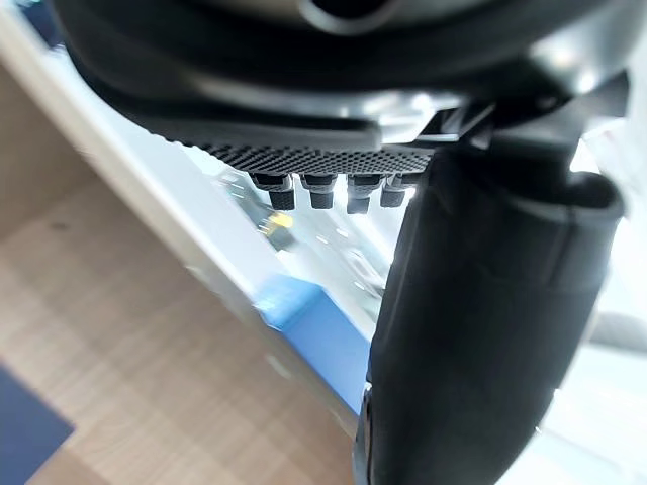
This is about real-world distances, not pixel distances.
I'd like to know the distance between the spot at pixel (366, 454) and the spot at pixel (599, 44).
8.8 cm
Camera distance of the spot at pixel (366, 454)?
7.4 cm
Please compute the straight-line distance between the spot at pixel (405, 422) and the spot at pixel (458, 466).
1.4 cm
Tell me the distance from the viewpoint to the spot at pixel (599, 44).
3.7 cm
What depth does the camera see the spot at pixel (216, 53) at?
4.0 cm
Tell me the distance from the viewpoint to the spot at pixel (458, 466).
6.0 cm
